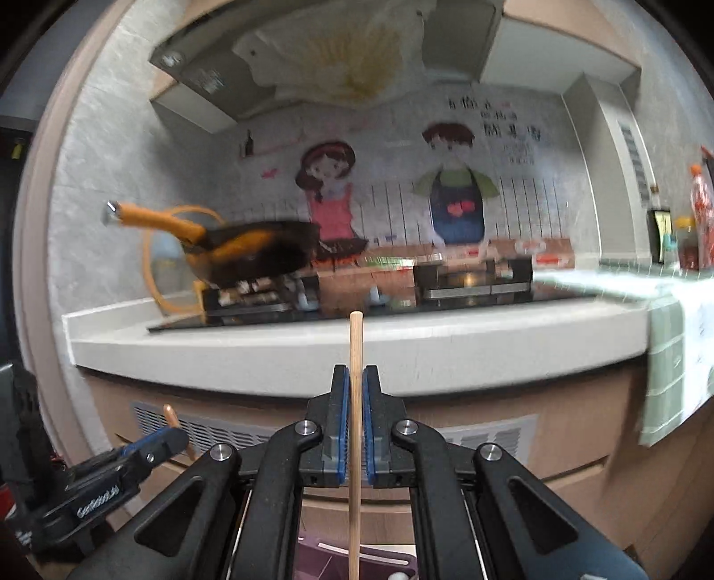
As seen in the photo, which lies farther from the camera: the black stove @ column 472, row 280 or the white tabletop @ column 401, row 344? black stove
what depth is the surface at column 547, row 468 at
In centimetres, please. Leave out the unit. 22.6
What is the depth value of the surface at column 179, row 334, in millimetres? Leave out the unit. 293
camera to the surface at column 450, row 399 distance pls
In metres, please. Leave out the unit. 0.238
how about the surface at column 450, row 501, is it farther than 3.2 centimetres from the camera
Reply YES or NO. YES
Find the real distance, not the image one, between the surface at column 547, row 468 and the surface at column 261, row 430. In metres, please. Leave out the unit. 0.347
